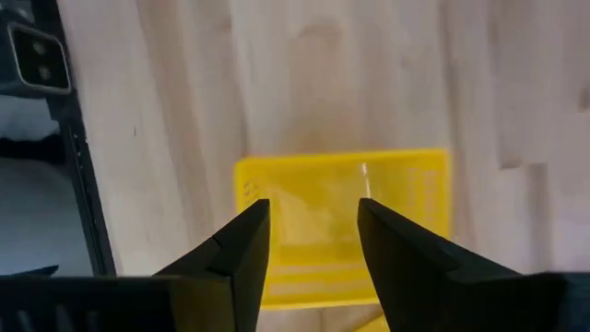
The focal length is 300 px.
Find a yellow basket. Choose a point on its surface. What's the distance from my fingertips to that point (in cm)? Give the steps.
Where the fingertips would meet: at (322, 217), depth ≈ 10.9 cm
Yellow basket: at (314, 184), depth ≈ 26.6 cm
Ahead = object depth − fingertip depth = 26.6 − 10.9 = 15.7 cm
Right of the fingertips ≈ 0.9 cm
Down from the fingertips ≈ -0.2 cm
Straight-line distance = √(ahead² + right² + down²) = √(15.7² + 0.9² + (-0.2)²) = 15.7 cm
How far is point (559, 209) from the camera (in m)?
0.28
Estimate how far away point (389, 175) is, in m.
0.26
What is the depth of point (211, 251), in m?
0.07
